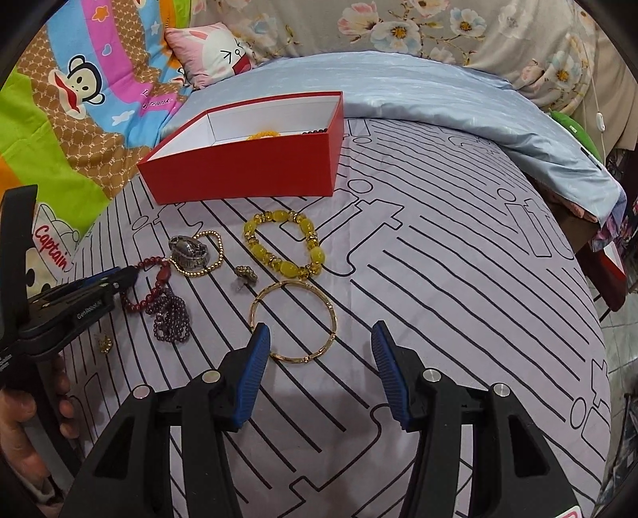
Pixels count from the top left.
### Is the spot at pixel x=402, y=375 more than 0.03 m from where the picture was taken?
Yes

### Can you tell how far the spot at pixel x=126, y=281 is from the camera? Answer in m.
In camera coordinates, the spot at pixel x=126, y=281 has a depth of 0.175 m.

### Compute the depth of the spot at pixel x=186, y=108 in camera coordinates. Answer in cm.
The spot at pixel x=186, y=108 appears at a camera distance of 47.9 cm.

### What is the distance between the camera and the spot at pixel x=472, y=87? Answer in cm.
From where the picture was taken, the spot at pixel x=472, y=87 is about 53.7 cm away.

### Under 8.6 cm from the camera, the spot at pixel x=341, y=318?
No

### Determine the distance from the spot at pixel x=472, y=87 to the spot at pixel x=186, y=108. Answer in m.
The vector from the spot at pixel x=472, y=87 to the spot at pixel x=186, y=108 has a length of 0.880 m.

